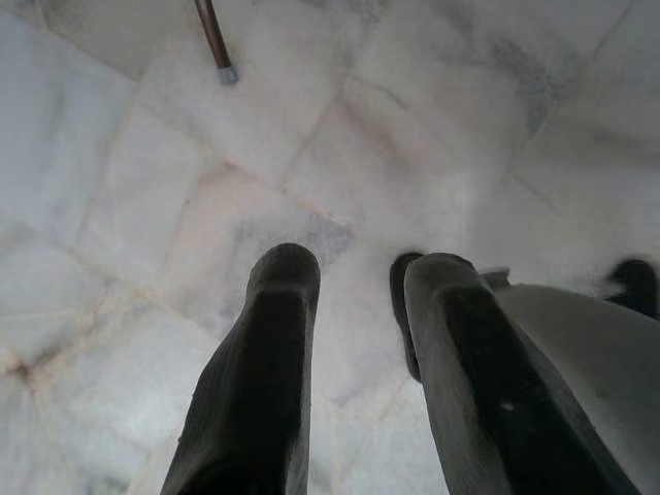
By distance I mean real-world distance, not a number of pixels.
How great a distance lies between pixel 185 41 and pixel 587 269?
2.172 ft

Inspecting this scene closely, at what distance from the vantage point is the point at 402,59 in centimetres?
60.8

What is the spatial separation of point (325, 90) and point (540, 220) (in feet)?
1.167

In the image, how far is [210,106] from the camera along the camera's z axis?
0.631 m

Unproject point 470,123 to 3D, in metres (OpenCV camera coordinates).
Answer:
(0.194, -0.175, 0.605)

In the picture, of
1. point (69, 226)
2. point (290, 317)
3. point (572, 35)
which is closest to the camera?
point (290, 317)

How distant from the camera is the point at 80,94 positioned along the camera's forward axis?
64.8 centimetres

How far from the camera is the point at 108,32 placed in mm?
639

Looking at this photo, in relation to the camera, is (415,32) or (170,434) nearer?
(415,32)

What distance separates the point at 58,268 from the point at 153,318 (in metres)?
0.168

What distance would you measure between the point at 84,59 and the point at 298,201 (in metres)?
0.386

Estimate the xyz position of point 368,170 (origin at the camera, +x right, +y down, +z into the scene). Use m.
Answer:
(0.052, -0.111, 0.619)

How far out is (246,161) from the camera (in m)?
0.632

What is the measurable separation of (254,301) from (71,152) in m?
0.713

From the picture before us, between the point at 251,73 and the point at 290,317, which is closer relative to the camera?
the point at 290,317

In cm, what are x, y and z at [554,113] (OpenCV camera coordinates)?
(30.7, -18.6, 59.7)

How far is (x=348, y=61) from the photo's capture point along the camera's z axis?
61.3 cm

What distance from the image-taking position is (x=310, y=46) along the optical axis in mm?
615

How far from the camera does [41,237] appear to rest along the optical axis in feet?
2.189

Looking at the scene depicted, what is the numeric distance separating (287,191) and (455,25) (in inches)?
13.02

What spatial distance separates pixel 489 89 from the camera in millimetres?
601

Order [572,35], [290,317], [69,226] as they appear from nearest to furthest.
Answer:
[290,317] < [572,35] < [69,226]
